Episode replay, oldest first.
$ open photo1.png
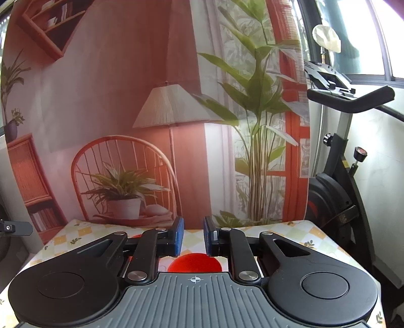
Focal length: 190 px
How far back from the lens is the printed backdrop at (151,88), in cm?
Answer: ~52.7 cm
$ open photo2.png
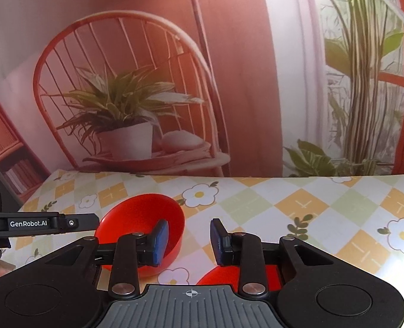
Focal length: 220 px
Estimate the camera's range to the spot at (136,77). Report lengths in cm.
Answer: ~37.8 cm
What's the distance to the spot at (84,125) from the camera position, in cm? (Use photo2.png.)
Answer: ~46.0 cm
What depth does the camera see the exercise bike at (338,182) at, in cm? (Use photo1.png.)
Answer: ~57.8 cm
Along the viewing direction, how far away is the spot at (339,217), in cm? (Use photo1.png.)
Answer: ~53.1 cm
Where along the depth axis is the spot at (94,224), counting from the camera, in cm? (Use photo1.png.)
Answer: ~67.6 cm
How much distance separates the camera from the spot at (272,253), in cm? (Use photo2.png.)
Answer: ~8.8 cm
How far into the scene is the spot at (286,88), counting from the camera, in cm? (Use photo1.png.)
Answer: ~53.8 cm
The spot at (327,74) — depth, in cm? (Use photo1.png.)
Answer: ~52.6 cm
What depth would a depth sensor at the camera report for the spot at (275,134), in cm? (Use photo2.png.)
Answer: ~42.1 cm
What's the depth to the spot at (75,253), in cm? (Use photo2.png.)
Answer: ~7.3 cm
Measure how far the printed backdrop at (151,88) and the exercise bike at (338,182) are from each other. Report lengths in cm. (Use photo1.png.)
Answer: ~75.5 cm
